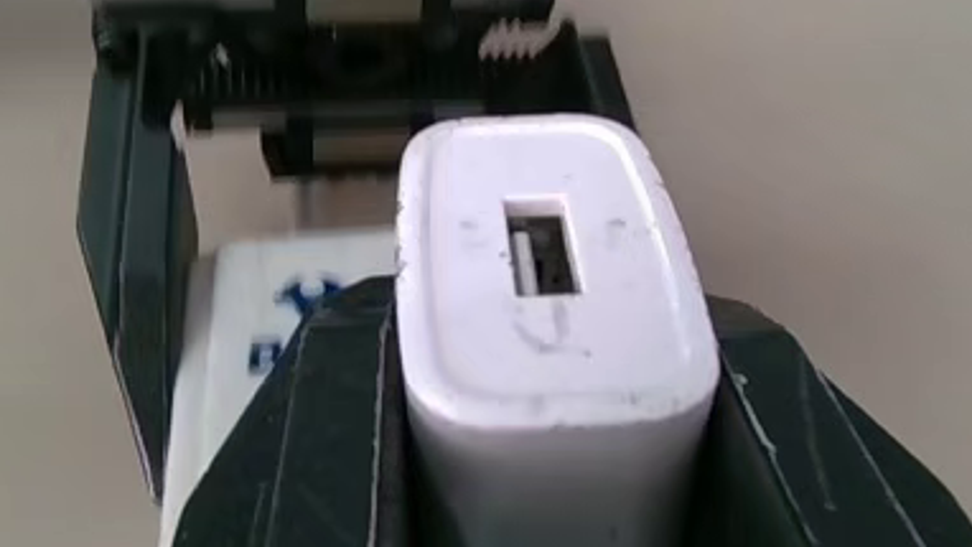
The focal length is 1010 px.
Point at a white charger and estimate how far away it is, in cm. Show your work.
Position in the image: (555, 347)
Opposite edges: (418, 465), (697, 450)
Size in pixels = √((697 − 418)² + (465 − 450)²) = 279 px
Physical size ≈ 2.0 cm
Distance from the camera = focal length × physical size / size in pixels = 1010 × 2.0 / 279 = 7.2 cm
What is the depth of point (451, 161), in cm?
9.1
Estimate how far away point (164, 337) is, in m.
0.142
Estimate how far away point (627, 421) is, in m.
0.069
